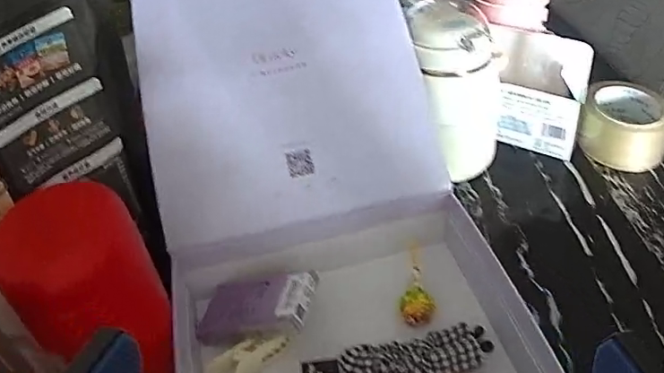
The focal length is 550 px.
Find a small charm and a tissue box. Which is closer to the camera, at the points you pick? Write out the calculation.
Small charm: pixel (414, 304), depth ≈ 38.2 cm
Tissue box: pixel (538, 102), depth ≈ 51.7 cm
Comparison: 38.2 < 51.7
Answer: small charm
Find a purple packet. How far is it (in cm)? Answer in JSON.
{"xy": [259, 307], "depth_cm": 36.4}
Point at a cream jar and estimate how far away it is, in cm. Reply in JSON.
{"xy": [460, 96], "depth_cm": 45.4}
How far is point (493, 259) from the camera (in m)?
0.369
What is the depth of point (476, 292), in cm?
40.5
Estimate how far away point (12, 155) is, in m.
0.316
